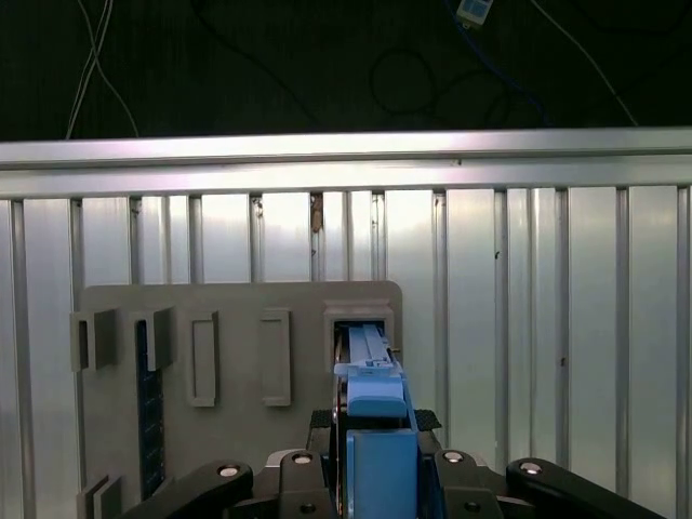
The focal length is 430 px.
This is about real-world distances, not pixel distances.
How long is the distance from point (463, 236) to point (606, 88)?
1.098 meters

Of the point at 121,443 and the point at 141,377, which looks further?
the point at 121,443

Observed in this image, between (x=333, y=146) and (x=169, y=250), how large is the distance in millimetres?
129

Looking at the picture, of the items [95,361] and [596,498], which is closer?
[596,498]

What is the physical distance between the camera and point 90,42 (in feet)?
3.700

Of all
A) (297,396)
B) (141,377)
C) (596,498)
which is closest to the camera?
(596,498)

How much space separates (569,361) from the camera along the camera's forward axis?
28.2 cm

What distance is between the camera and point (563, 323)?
0.282m

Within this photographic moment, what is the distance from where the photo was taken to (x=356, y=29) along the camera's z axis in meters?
1.105

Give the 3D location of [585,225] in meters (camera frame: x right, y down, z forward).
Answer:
(0.158, -0.025, 0.279)

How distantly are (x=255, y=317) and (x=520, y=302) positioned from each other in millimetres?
173

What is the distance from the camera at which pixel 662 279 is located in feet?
0.915

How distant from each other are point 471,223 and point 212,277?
0.570 ft

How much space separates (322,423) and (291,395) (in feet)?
0.417

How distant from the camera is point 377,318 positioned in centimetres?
23.9

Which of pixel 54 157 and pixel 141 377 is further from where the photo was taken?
pixel 54 157

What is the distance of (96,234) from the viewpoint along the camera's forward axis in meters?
0.283

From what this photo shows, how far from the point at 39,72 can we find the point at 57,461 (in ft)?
4.036

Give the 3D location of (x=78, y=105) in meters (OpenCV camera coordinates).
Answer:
(-0.706, -0.424, 1.132)

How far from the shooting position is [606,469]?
0.925 ft

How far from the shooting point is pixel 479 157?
0.279 metres

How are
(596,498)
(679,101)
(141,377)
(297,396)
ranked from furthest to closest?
(679,101) → (297,396) → (141,377) → (596,498)

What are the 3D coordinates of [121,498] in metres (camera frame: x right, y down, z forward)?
(-0.145, 0.154, 0.278)
